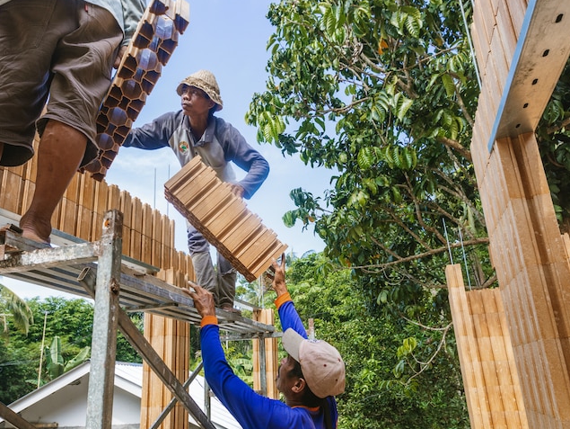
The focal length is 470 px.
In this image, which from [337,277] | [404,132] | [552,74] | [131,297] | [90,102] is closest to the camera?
[552,74]

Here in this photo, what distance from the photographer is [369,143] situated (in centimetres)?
625

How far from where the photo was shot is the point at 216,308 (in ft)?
12.2

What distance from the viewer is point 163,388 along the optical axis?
4666mm

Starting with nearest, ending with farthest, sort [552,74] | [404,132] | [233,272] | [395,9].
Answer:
[552,74] → [233,272] → [395,9] → [404,132]

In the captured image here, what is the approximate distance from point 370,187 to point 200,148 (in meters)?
2.76

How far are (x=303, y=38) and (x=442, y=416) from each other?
1278 cm

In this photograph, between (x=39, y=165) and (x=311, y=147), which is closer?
(x=39, y=165)

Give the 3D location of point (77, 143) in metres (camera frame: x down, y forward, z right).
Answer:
(-0.34, 2.22, -0.99)

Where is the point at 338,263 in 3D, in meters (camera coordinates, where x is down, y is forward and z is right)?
(0.85, 8.08, 0.93)

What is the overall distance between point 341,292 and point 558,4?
658 inches

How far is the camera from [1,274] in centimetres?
207

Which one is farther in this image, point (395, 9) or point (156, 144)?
point (395, 9)

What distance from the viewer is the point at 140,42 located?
314 centimetres

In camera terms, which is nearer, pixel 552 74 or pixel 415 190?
pixel 552 74

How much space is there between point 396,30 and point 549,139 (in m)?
2.03

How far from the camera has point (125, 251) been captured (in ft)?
14.7

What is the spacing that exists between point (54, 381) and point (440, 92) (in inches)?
403

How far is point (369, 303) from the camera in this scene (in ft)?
29.5

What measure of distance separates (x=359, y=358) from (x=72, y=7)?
572 inches

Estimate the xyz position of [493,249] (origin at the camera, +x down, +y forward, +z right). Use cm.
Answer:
(21, 279, 122)

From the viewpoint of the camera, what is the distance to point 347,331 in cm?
1587

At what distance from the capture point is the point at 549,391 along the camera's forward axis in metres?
1.91
